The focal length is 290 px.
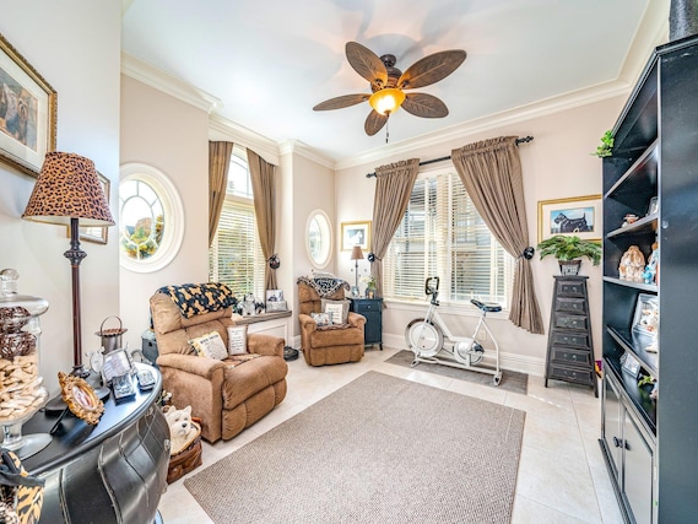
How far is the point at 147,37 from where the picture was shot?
2.28 metres

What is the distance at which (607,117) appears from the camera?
123 inches

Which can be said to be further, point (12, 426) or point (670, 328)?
point (670, 328)

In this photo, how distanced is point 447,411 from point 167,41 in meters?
3.96

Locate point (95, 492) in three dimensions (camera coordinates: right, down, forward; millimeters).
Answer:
(-737, 668, 818)

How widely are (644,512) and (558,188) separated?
3.04 meters

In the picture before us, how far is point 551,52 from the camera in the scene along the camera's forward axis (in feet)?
8.35

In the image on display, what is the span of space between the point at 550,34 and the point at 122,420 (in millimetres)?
3622

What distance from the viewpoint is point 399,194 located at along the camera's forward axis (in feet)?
14.5

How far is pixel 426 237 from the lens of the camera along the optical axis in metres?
4.32

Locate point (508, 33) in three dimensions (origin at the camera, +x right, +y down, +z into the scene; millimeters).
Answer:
(1251, -1800, 2312)

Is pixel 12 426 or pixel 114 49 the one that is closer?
pixel 12 426

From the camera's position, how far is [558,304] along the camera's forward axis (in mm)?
3093

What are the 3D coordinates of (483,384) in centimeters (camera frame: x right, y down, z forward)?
(148, 135, 323)

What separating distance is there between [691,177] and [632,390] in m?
1.12

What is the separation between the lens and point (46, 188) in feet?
3.08

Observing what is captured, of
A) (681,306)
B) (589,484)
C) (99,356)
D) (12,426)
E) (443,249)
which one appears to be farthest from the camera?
(443,249)

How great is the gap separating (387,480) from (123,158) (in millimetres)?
3333

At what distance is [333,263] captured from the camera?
5142 millimetres

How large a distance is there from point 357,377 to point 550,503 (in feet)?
6.62

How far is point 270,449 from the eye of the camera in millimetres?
2086

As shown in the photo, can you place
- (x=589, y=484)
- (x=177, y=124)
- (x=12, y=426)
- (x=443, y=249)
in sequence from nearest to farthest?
1. (x=12, y=426)
2. (x=589, y=484)
3. (x=177, y=124)
4. (x=443, y=249)

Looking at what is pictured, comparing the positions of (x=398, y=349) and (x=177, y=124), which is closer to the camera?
(x=177, y=124)
